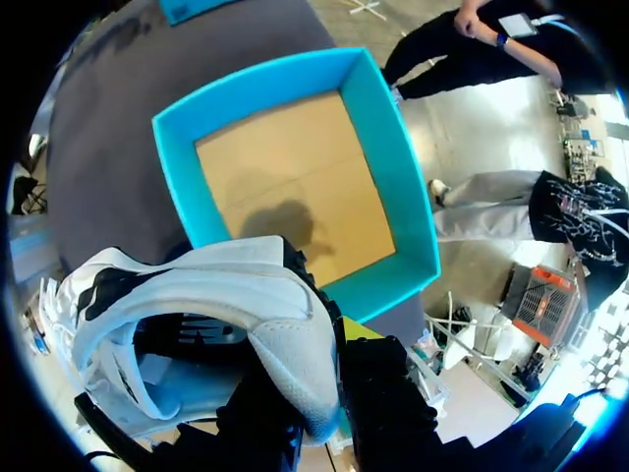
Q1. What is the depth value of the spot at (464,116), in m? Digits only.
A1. 1.291

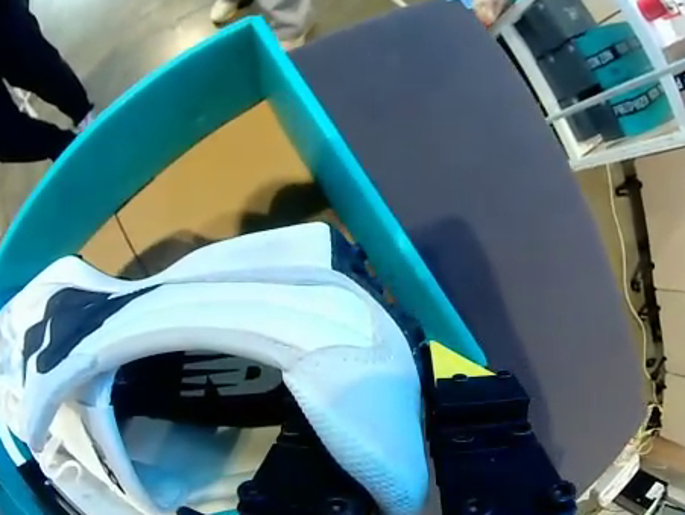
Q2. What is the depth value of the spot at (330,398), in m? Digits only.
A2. 0.069

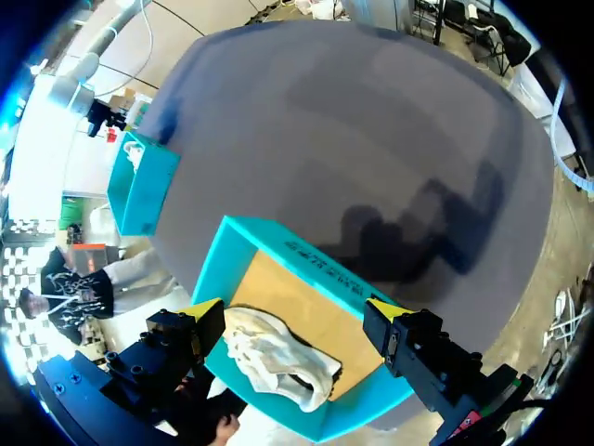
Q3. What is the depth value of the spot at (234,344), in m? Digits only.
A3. 0.323

